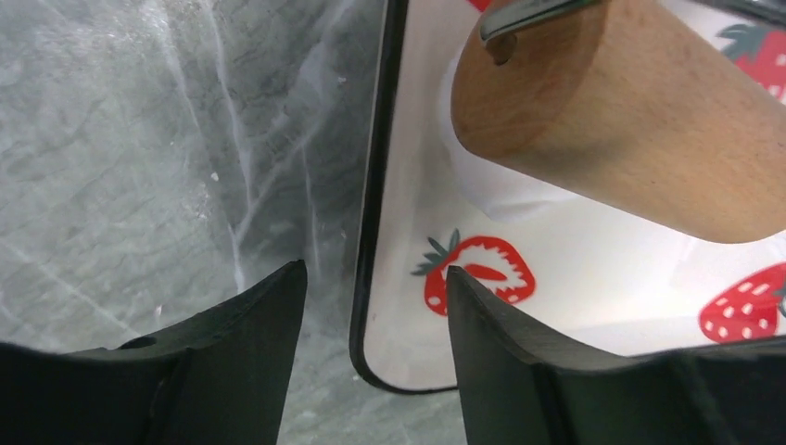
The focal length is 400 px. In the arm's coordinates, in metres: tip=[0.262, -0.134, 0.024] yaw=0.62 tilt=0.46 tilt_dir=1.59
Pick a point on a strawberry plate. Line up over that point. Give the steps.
Strawberry plate: at (642, 289)
Going straight down, the gripper lands at: (366, 249)
Offset right in the picture: about 0.154 m
Offset up in the picture: about -0.050 m
Picture right, in the arm's axes = (cos(yaw), sin(yaw)) = (cos(0.62), sin(0.62)) = (0.814, 0.581)
Picture up, in the arm's axes = (-sin(yaw), cos(yaw)) = (-0.581, 0.814)
Move = offset right * picture right + offset up * picture up = 0.154 * (0.814, 0.581) + (-0.050) * (-0.581, 0.814) = (0.154, 0.049) m
Target = tip + move = (0.262, -0.134) + (0.154, 0.049) = (0.416, -0.085) m
Length of the move = sqrt(0.154^2 + 0.049^2) = 0.162 m
Already lined up (within 0.02 m)? 0.162 >= 0.02, so no
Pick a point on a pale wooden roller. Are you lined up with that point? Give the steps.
Pale wooden roller: at (617, 110)
Going straight down, the gripper lands at: (366, 249)
Offset right in the picture: about 0.036 m
Offset up in the picture: about 0.070 m
Picture right, in the arm's axes = (cos(yaw), sin(yaw)) = (cos(0.62), sin(0.62)) = (0.814, 0.581)
Picture up, in the arm's axes = (-sin(yaw), cos(yaw)) = (-0.581, 0.814)
Move = offset right * picture right + offset up * picture up = 0.036 * (0.814, 0.581) + 0.070 * (-0.581, 0.814) = (-0.011, 0.078) m
Target = tip + move = (0.262, -0.134) + (-0.011, 0.078) = (0.251, -0.056) m
Length of the move = sqrt((-0.011)^2 + 0.078^2) = 0.079 m
Lined up (within 0.02 m)? 0.079 >= 0.02, so no
